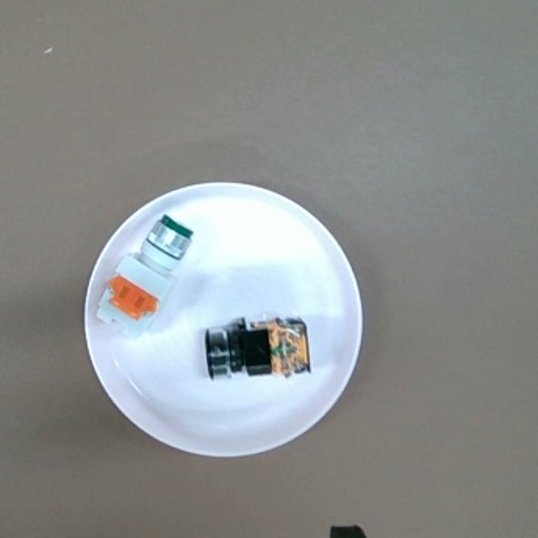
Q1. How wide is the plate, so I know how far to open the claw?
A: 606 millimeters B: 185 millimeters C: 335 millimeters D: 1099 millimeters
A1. B

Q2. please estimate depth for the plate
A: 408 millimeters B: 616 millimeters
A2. A

